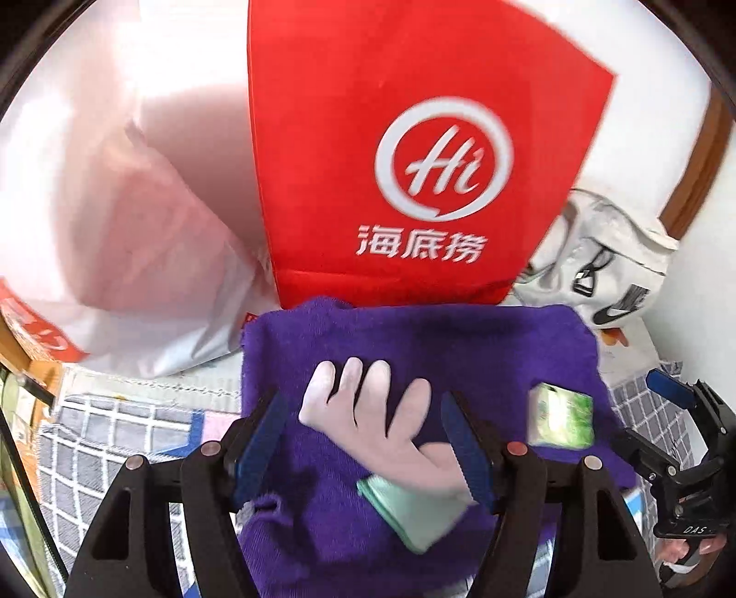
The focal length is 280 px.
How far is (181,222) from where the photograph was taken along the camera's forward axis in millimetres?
141

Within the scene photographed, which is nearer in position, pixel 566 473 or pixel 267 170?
pixel 566 473

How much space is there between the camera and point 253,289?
23.1 centimetres

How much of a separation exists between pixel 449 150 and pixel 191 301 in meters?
0.19

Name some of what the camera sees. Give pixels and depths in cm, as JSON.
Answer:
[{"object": "purple towel", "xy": [460, 341], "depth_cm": 25.2}, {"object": "pale pink rubber glove", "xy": [368, 414], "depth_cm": 19.0}, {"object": "pack", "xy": [559, 416], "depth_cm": 19.5}, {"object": "white plastic bag", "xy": [138, 230], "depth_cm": 10.9}, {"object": "red paper bag", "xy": [414, 184], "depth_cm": 15.7}]

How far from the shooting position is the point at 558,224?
230 mm

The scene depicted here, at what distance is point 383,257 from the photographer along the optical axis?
20.8 cm

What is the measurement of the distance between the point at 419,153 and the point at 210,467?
17.3cm

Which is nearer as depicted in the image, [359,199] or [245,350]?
[359,199]

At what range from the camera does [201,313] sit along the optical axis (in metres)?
0.18

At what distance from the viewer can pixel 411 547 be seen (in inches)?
5.68

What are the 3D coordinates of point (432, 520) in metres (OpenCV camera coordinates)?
(0.047, 0.136, 0.153)

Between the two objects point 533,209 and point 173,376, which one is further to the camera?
point 173,376

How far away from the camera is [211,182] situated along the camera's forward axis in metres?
0.22

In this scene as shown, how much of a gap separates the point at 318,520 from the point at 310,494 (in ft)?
0.07

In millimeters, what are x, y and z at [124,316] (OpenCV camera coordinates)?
(-132, -2, 115)

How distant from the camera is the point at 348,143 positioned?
0.13 metres

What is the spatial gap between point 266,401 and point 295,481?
0.361 feet
